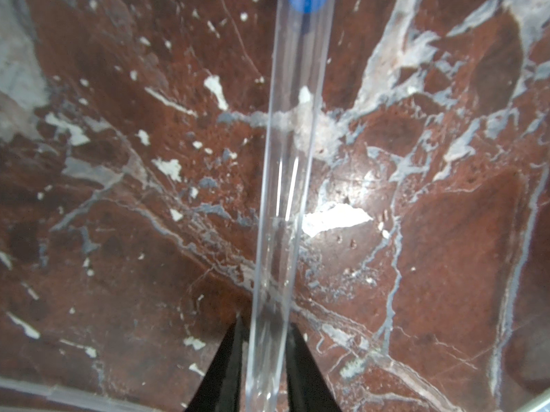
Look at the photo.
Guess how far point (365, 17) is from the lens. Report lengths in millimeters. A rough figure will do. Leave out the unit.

74

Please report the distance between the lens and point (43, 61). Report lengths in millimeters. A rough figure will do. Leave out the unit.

64

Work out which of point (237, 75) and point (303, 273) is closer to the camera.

point (237, 75)

